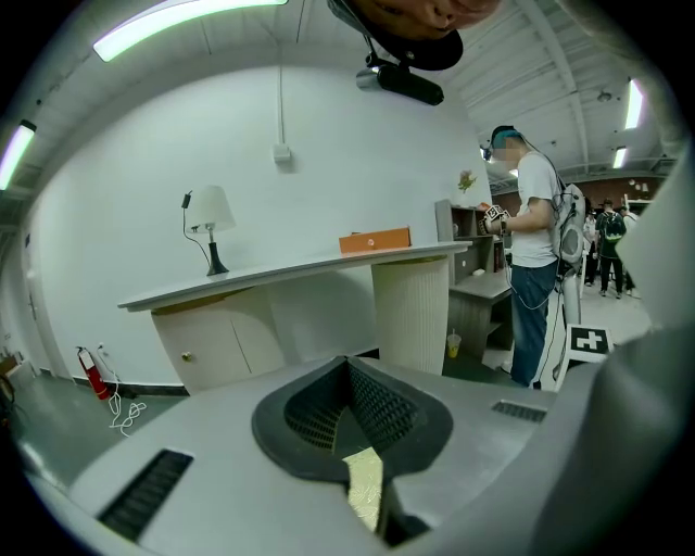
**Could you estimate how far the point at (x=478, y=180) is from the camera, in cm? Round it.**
117 cm.

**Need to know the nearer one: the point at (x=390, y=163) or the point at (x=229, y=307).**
The point at (x=229, y=307) is closest.

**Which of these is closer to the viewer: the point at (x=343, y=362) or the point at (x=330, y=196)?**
Looks like the point at (x=343, y=362).

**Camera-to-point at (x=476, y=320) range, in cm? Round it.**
Around 91 cm.

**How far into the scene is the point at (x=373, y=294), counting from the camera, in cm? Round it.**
It's roughly 99 cm from the lens.

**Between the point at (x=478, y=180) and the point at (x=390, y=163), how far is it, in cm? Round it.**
approx 101 cm

